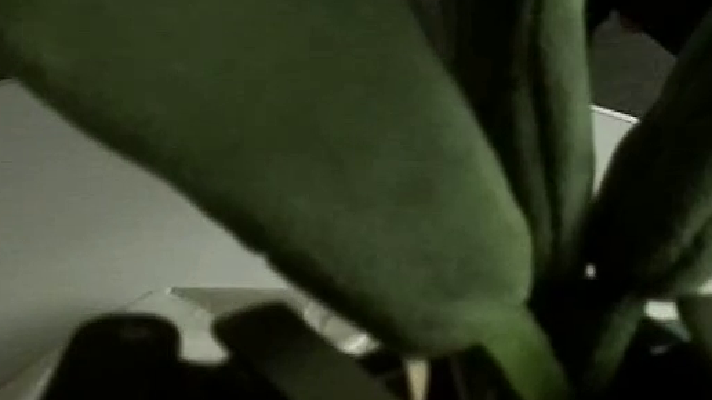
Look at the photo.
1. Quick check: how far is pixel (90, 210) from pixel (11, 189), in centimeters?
3.6 cm
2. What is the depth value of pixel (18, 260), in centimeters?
40.5 cm
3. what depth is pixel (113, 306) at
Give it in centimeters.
39.3 cm
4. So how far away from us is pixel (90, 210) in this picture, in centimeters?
40.4 cm
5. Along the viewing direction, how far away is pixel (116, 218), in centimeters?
40.1 cm
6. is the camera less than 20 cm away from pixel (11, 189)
no
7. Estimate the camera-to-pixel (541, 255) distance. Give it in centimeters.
13.0 cm
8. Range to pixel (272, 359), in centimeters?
11.7 cm
